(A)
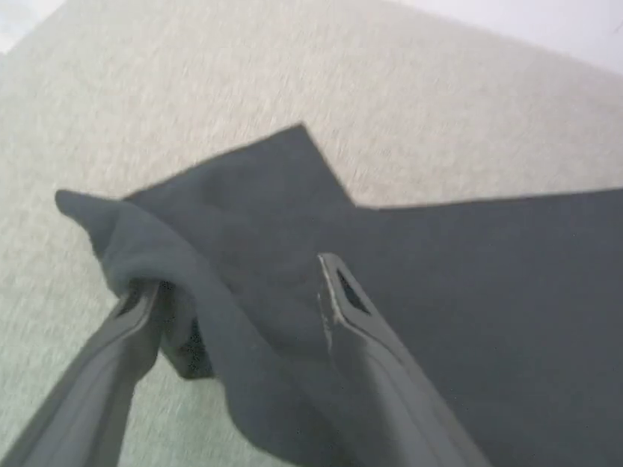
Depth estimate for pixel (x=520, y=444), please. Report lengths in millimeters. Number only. 141
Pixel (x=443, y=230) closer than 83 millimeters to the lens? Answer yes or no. No.
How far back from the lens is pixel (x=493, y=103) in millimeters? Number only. 259
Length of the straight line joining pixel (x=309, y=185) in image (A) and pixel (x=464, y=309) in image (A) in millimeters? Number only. 87
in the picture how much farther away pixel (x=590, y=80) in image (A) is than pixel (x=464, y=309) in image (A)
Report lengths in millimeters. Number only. 156
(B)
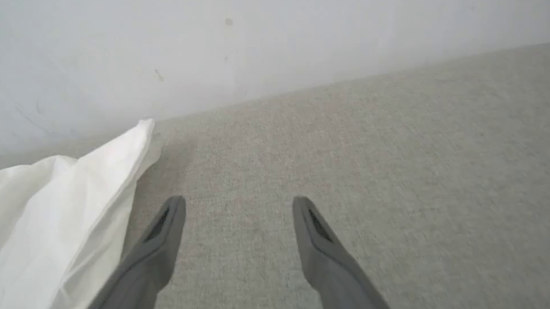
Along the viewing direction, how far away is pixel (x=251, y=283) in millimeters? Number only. 156
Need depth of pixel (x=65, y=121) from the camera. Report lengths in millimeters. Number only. 459
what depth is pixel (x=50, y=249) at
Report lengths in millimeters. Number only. 185
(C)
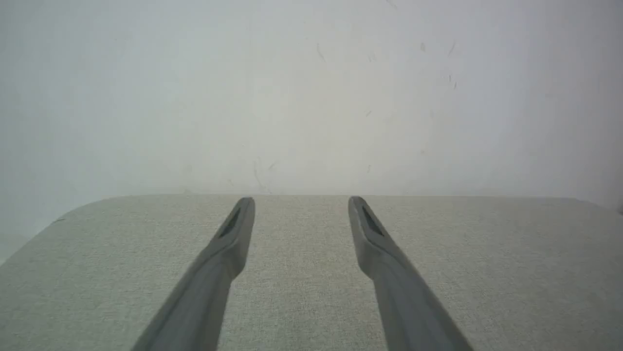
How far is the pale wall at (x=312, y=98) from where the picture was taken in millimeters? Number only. 482
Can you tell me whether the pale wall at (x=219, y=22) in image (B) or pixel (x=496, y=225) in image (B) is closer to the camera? pixel (x=496, y=225) in image (B)
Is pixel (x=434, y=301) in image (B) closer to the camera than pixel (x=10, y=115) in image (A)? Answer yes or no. Yes.
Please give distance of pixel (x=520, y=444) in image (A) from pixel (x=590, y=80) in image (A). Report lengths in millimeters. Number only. 311
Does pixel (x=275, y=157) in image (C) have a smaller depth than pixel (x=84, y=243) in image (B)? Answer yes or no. No.
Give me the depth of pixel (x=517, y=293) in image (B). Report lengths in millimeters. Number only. 139
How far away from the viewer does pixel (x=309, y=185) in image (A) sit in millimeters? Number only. 186
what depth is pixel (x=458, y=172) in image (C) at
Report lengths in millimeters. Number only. 613
